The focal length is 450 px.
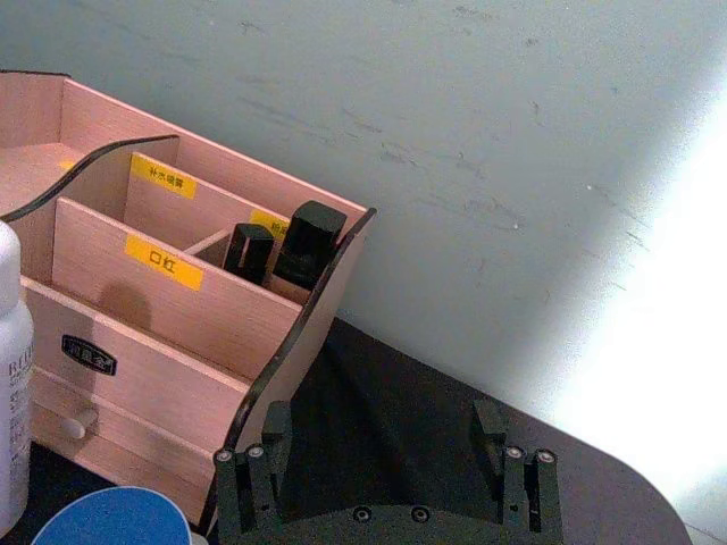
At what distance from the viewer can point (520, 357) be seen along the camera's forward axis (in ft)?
1.367

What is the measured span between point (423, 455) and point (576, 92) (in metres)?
0.290

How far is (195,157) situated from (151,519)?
0.850 ft

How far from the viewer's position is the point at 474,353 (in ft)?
1.406

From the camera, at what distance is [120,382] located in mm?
220

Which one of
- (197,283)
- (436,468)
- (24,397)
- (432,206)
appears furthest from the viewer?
(432,206)

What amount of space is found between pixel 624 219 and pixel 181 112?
407 mm

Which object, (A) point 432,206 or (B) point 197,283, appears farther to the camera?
(A) point 432,206

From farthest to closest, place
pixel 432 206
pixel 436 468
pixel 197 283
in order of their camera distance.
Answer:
pixel 432 206 > pixel 436 468 > pixel 197 283

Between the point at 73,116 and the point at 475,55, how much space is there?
1.074 feet

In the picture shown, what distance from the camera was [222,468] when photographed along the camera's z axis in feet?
0.431

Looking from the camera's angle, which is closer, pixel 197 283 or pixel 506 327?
pixel 197 283

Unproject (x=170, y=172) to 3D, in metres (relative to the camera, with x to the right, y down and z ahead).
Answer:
(-0.128, -0.068, 0.302)

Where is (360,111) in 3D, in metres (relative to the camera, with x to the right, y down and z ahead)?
(0.000, -0.137, 0.380)

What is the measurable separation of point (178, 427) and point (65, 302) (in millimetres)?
81

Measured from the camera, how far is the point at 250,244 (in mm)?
264

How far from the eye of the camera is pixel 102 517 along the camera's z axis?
0.584 feet

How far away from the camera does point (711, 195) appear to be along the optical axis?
0.328 metres

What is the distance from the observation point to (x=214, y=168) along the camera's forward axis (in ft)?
1.147

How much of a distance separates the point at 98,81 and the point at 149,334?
0.317m

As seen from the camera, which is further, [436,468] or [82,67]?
[82,67]

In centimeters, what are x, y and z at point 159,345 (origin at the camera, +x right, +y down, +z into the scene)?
(-9.4, 3.5, 20.9)

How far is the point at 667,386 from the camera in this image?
387 millimetres
